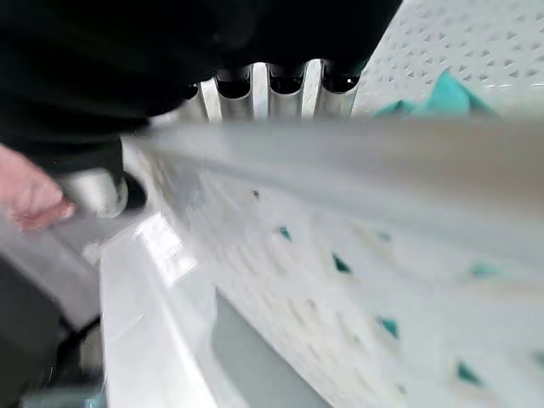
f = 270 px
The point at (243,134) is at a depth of 111 millimeters.
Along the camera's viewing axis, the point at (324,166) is 71 millimeters out.
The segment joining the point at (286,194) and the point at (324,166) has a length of 16 millimeters.
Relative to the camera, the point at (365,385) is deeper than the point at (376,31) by 65 millimeters.
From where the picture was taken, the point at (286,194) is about 82 millimeters away.
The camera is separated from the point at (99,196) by 98 millimeters.
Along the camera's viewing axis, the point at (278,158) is 75 millimeters out.
